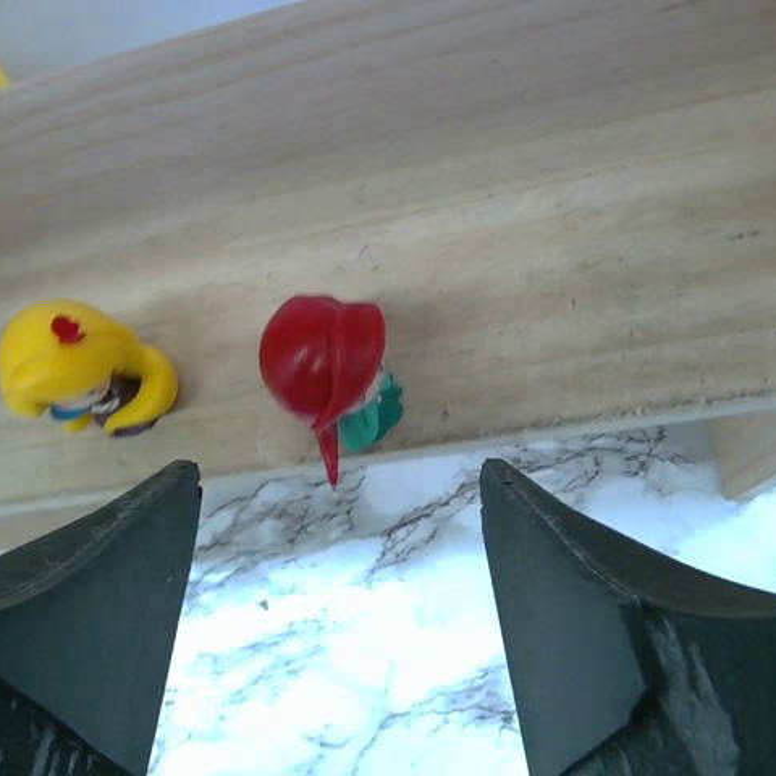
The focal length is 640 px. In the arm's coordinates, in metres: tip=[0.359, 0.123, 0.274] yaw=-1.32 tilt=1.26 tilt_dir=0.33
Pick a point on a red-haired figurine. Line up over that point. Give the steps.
Red-haired figurine: at (320, 351)
Going straight down, the gripper lands at: (459, 579)
Offset right in the image ≈ -0.003 m
Offset up in the image ≈ 0.031 m
Image right, in the arm's axes = (cos(yaw), sin(yaw)) = (cos(-1.32), sin(-1.32)) = (0.248, -0.969)
Image up, in the arm's axes = (-sin(yaw), cos(yaw)) = (0.969, 0.248)
Move = offset right × image right + offset up × image up = -0.003 × (0.248, -0.969) + 0.031 × (0.969, 0.248) = (0.029, 0.011) m
Target = tip + move = (0.359, 0.123) + (0.029, 0.011) = (0.388, 0.134) m
Length of the move = √(0.029² + 0.011²) = 0.031 m
Lined up before moving (within 0.02 m)? 0.031 ≥ 0.02, so no
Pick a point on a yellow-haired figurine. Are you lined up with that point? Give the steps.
Yellow-haired figurine: at (76, 364)
Going straight down, the gripper lands at: (459, 579)
Offset right in the image ≈ -0.072 m
Offset up in the image ≈ 0.034 m
Image right, in the arm's axes = (cos(yaw), sin(yaw)) = (cos(-1.32), sin(-1.32)) = (0.248, -0.969)
Image up, in the arm's axes = (-sin(yaw), cos(yaw)) = (0.969, 0.248)
Move = offset right × image right + offset up × image up = -0.072 × (0.248, -0.969) + 0.034 × (0.969, 0.248) = (0.015, 0.078) m
Target = tip + move = (0.359, 0.123) + (0.015, 0.078) = (0.374, 0.201) m
Length of the move = √(0.015² + 0.078²) = 0.079 m
Lined up (within 0.02 m)? 0.079 ≥ 0.02, so no
